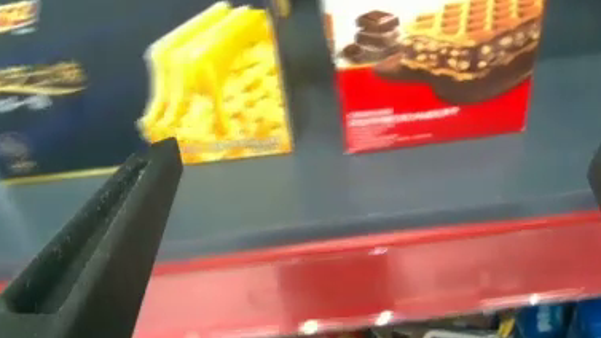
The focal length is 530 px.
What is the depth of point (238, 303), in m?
0.235
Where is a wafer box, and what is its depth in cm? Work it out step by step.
Pixel: (439, 16)
Edges: (326, 25), (542, 25)
Size in pixels = 542 − 326 = 216 px
Real size ≈ 10.2 cm
Distance from the camera = focal length × real size ÷ size in pixels = 530 × 10.2 ÷ 216 = 25.0 cm
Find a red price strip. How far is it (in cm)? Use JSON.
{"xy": [359, 281], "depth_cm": 23.5}
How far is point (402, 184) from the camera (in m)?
0.258
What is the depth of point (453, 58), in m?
0.250
